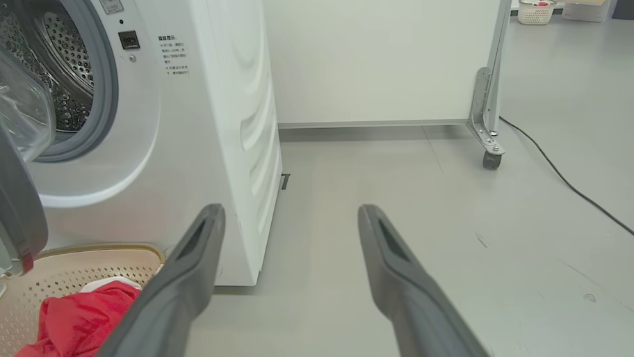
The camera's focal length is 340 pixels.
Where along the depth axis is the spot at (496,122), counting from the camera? 1104 millimeters.
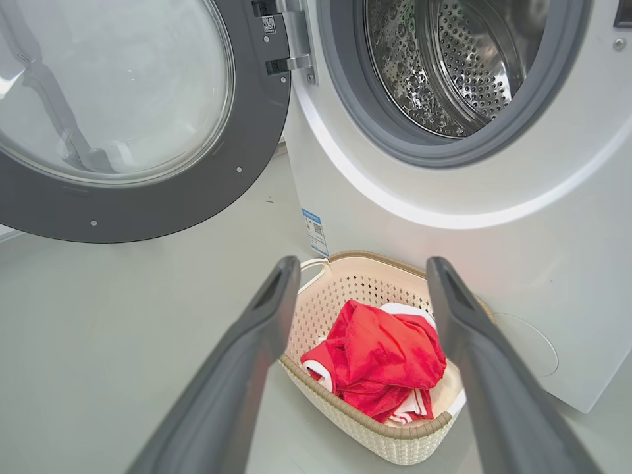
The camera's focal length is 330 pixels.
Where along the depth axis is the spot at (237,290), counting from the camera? 758 millimeters.
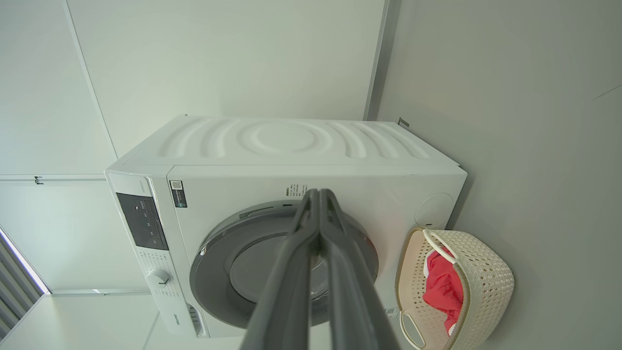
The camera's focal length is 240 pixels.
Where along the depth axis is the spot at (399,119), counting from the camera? 938 millimeters.
